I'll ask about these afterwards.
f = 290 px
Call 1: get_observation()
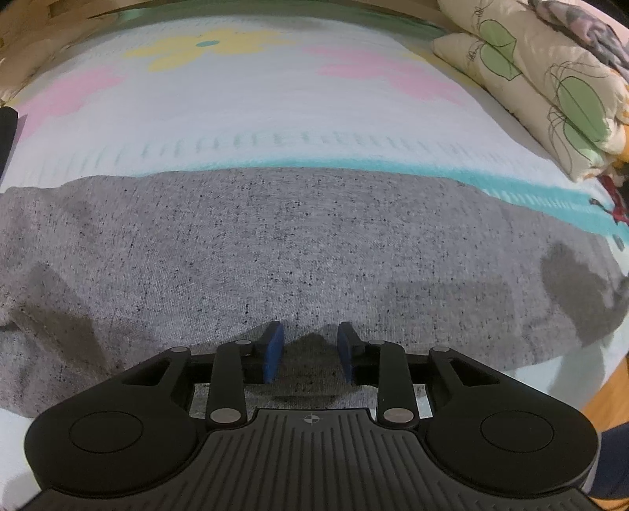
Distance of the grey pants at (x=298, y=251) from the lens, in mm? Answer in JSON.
{"estimate_mm": 182}
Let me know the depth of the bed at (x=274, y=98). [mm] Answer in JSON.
{"estimate_mm": 321}
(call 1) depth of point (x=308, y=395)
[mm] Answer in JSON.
{"estimate_mm": 137}
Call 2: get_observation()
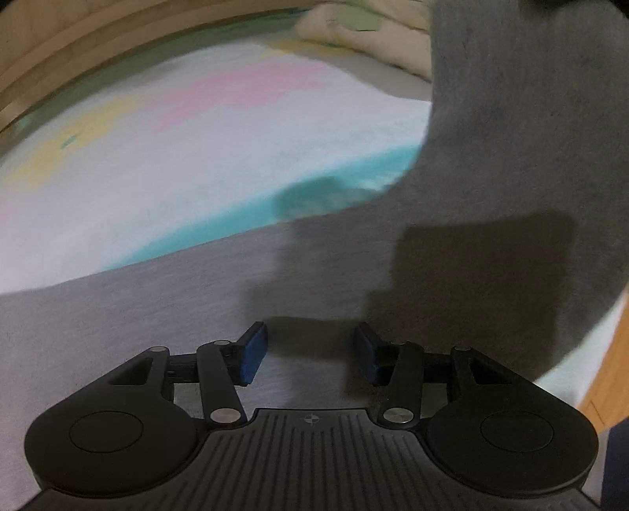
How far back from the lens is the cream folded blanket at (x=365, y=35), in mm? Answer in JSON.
{"estimate_mm": 432}
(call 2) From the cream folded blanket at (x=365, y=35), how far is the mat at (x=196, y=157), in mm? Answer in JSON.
{"estimate_mm": 422}
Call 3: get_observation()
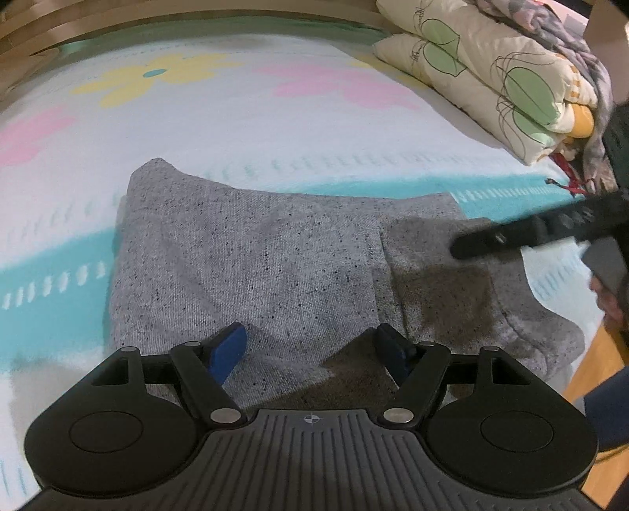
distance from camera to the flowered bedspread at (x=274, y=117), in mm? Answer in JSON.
{"estimate_mm": 343}
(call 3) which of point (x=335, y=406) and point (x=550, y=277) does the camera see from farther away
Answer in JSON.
{"estimate": "point (x=550, y=277)"}
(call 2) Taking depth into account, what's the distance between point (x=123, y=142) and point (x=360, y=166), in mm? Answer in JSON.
{"estimate_mm": 358}
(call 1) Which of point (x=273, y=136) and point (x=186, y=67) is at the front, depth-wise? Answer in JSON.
{"estimate": "point (x=273, y=136)"}
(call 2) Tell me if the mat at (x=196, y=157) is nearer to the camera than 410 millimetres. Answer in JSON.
{"estimate": true}
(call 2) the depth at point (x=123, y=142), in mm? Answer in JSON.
{"estimate_mm": 346}
